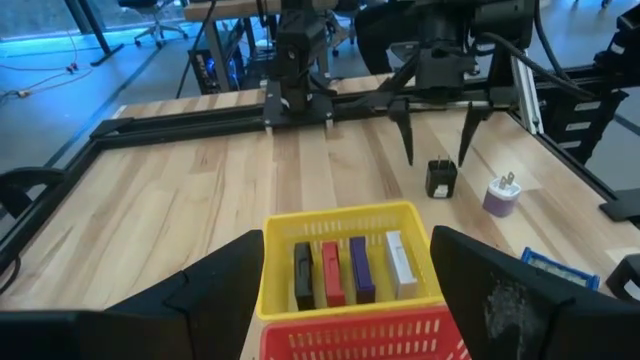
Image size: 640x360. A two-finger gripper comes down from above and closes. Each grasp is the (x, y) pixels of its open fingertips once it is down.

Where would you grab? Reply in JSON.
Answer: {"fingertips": [[477, 189], [527, 204]]}

